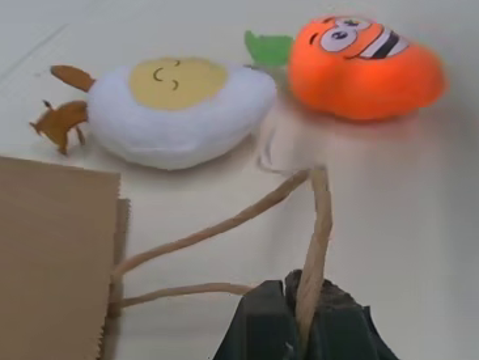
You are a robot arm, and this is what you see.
Whats the length of the orange carrot plush toy
Report lengths in centimetres. Answer in JSON.
Answer: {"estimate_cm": 8.8}
Width across the orange carrot plush toy, please. Report lengths in centimetres. Answer in JSON.
Answer: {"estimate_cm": 5.3}
